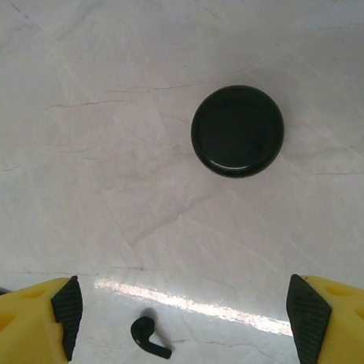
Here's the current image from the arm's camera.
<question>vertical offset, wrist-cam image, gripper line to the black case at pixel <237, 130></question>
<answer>up 2.4 cm</answer>
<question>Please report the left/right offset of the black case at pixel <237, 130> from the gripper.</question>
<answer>right 2.8 cm</answer>
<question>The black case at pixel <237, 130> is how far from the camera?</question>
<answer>15.8 cm</answer>
